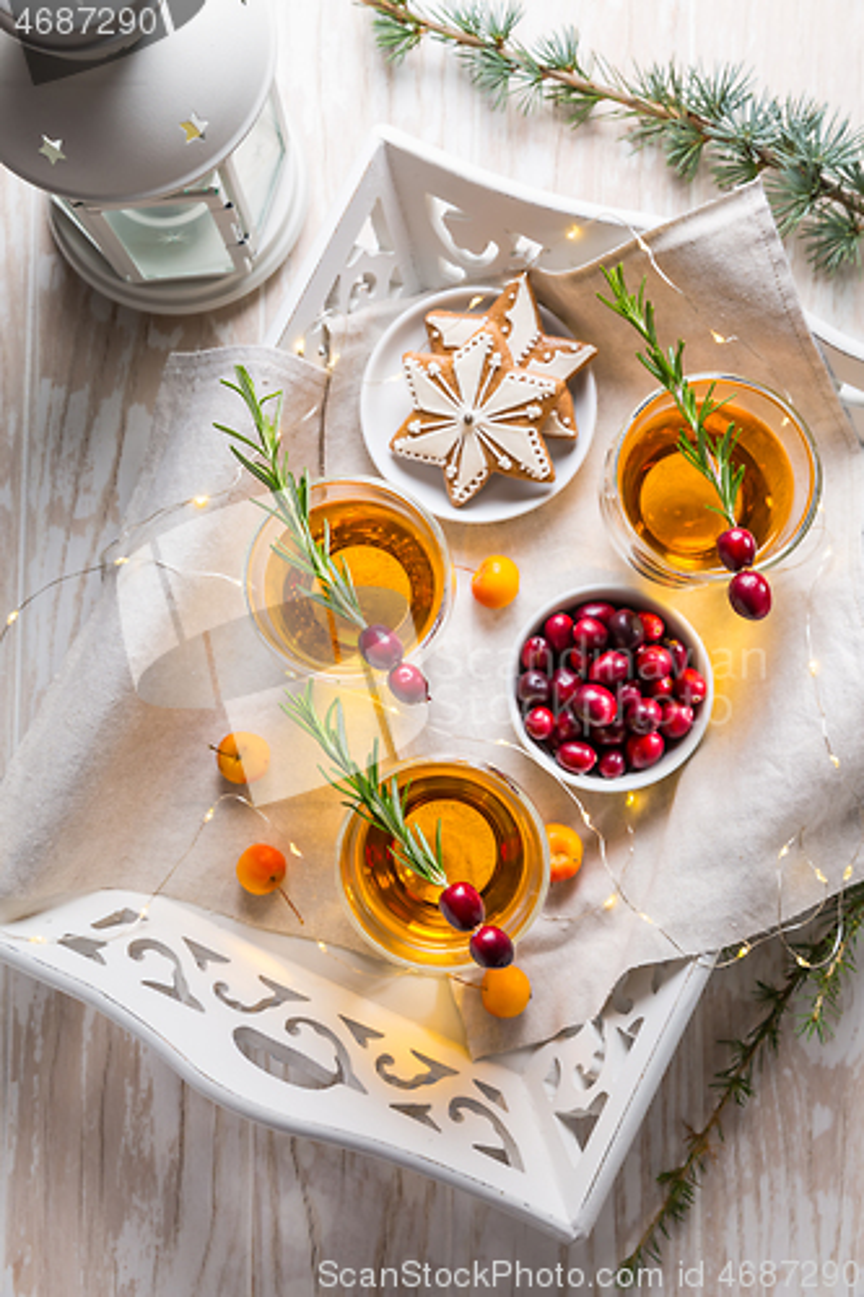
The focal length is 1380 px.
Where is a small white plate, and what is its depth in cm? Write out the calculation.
Pixel: (398, 408)
Edge pixels: (372, 354), (556, 491)
Apparent size = sqrt((556 - 372)**2 + (491 - 354)**2) = 229 px
Physical size ~ 9.8 cm
Distance = focal length * physical size / apparent size = 1380 * 9.8 / 229 = 59.1 cm
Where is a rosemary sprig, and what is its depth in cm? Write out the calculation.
Pixel: (683, 398)
Edge pixels: (613, 268), (735, 525)
Apparent size = sqrt((735 - 613)**2 + (525 - 268)**2) = 284 px
Physical size ~ 11.0 cm
Distance = focal length * physical size / apparent size = 1380 * 11.0 / 284 = 53.5 cm
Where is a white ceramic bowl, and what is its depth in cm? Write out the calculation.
Pixel: (673, 631)
Edge pixels: (600, 587), (634, 789)
Apparent size = sqrt((634 - 600)**2 + (789 - 587)**2) = 205 px
Physical size ~ 8.3 cm
Distance = focal length * physical size / apparent size = 1380 * 8.3 / 205 = 55.9 cm
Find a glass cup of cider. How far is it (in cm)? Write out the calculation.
Pixel: (688, 501)
Edge pixels: (608, 525), (813, 442)
Apparent size = sqrt((813 - 608)**2 + (525 - 442)**2) = 221 px
Physical size ~ 9.2 cm
Distance = focal length * physical size / apparent size = 1380 * 9.2 / 221 = 57.4 cm
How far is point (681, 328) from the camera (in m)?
0.573
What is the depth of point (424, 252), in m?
0.603
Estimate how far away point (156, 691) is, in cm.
55.9
